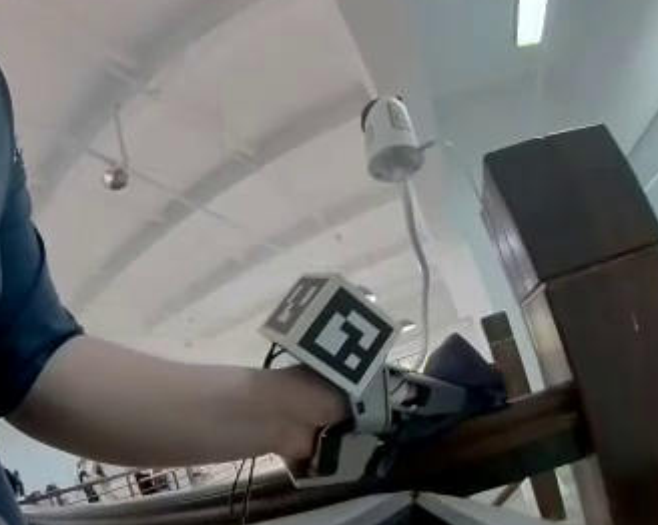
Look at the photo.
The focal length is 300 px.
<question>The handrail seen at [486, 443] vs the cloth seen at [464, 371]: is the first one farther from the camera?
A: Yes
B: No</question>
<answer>B</answer>
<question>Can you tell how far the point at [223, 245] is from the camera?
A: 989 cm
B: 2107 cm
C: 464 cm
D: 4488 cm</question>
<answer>C</answer>
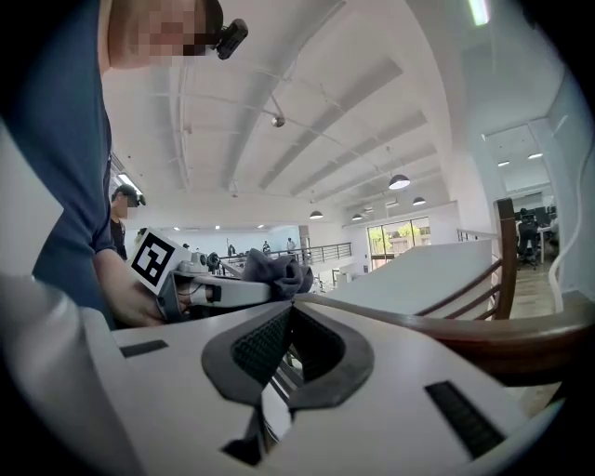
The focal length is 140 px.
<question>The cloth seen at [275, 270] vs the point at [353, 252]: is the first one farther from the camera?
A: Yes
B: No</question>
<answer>B</answer>
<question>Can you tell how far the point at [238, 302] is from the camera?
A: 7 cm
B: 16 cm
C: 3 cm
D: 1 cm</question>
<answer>B</answer>
